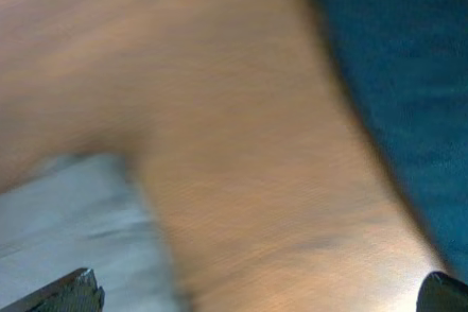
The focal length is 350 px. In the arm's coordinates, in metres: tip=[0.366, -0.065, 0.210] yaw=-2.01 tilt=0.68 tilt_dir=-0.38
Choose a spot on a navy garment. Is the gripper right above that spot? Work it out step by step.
Navy garment: pixel (467, 48)
Spot straight below the gripper: (271, 263)
Offset right in the picture ≈ 0.183 m
Offset up in the picture ≈ 0.191 m
Picture right, in the arm's axes = (cos(yaw), sin(yaw)) = (cos(-2.01), sin(-2.01)) = (-0.425, -0.905)
Picture up, in the arm's axes = (-sin(yaw), cos(yaw)) = (0.905, -0.425)
Move = offset right × picture right + offset up × picture up = 0.183 × (-0.425, -0.905) + 0.191 × (0.905, -0.425) = (0.095, -0.247) m
New position = tip + move = (0.366, -0.065) + (0.095, -0.247) = (0.461, -0.312) m
Distance to move = √(0.095² + (-0.247)²) = 0.265 m
Lined up (within 0.02 m)? 0.265 ≥ 0.02, so no
